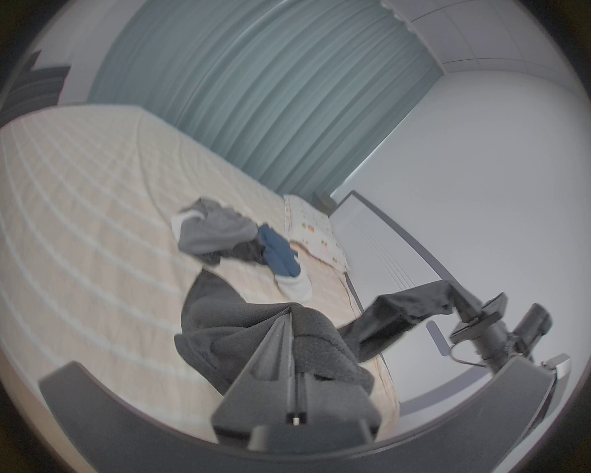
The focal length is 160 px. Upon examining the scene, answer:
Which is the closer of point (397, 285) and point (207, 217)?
point (207, 217)

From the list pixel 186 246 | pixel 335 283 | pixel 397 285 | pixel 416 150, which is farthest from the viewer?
pixel 416 150

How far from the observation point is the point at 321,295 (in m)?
0.645

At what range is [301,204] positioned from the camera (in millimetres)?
1189

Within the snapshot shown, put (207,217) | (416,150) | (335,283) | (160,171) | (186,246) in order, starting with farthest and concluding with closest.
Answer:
(416,150)
(335,283)
(160,171)
(207,217)
(186,246)

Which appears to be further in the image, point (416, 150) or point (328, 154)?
point (328, 154)

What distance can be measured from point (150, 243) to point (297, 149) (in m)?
1.435

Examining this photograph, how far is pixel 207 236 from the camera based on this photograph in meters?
0.356

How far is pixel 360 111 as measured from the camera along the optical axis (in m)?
1.232

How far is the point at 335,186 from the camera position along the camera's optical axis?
167.8 centimetres

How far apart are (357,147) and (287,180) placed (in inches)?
31.84

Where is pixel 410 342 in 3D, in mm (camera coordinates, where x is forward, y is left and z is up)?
(474, -460, -420)

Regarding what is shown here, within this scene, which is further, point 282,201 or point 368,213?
point 282,201

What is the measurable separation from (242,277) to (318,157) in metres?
1.435

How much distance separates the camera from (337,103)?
118.3cm

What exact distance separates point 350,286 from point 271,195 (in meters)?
0.832

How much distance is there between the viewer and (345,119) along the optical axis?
50.23 inches

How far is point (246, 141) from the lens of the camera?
1302 millimetres

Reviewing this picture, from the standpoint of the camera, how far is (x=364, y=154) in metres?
1.483

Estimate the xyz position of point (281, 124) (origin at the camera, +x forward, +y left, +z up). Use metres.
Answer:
(1.262, 0.120, 1.010)

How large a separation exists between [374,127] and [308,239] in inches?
56.41

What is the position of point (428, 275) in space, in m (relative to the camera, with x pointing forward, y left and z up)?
(0.557, -0.579, -0.167)

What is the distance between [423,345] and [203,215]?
0.880 m
